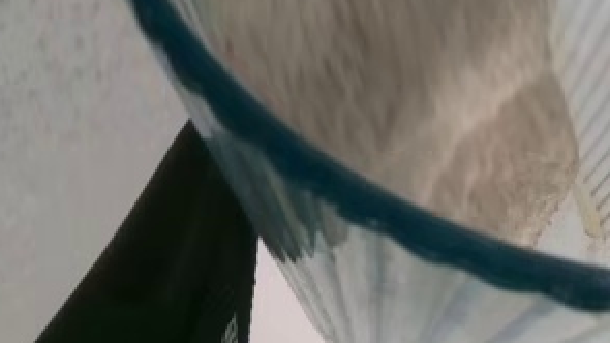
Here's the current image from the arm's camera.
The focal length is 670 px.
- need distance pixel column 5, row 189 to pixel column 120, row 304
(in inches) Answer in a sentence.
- Pixel column 120, row 304 lies at a distance from pixel column 5, row 189 of about 13 inches.
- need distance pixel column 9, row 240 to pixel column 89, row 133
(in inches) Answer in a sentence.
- Pixel column 89, row 133 lies at a distance from pixel column 9, row 240 of about 4 inches.
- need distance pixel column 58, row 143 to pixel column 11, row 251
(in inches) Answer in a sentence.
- Pixel column 11, row 251 lies at a distance from pixel column 58, row 143 of about 4 inches.
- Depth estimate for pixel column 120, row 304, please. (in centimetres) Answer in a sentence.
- Pixel column 120, row 304 appears at a camera distance of 8 centimetres.
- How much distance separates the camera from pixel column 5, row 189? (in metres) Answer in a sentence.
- Seen from the camera, pixel column 5, row 189 lies at a depth of 0.38 metres.
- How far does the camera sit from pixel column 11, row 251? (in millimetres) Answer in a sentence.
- Relative to the camera, pixel column 11, row 251 sits at a depth of 455 millimetres.
